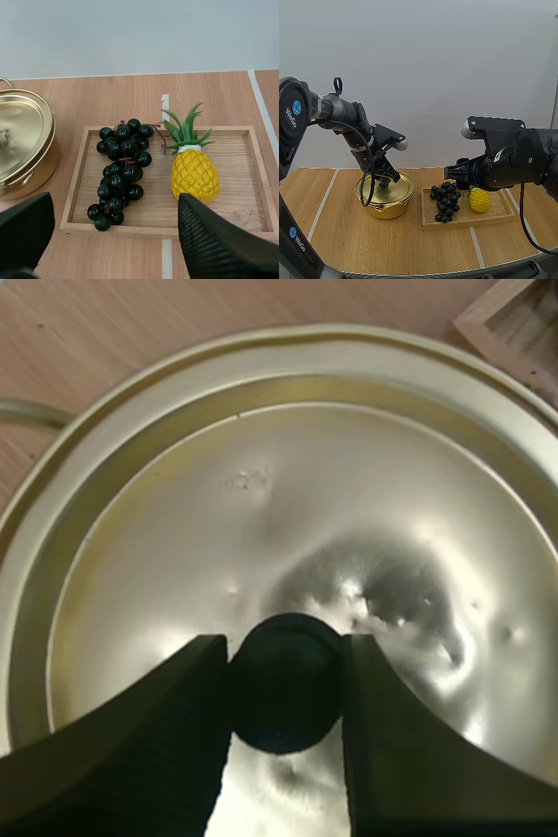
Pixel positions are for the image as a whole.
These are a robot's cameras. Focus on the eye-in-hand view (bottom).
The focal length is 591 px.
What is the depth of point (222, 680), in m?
0.122
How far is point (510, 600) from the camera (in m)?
0.143
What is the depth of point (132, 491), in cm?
15.4
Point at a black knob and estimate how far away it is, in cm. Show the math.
Location: (287, 683)
Opposite edges: (286, 614), (286, 754)
Size in the image = 754 - 614 = 140 px
Real size ≈ 2.9 cm
Depth = focal length · real size / size in the image = 591 · 2.9 / 140 = 12.2 cm
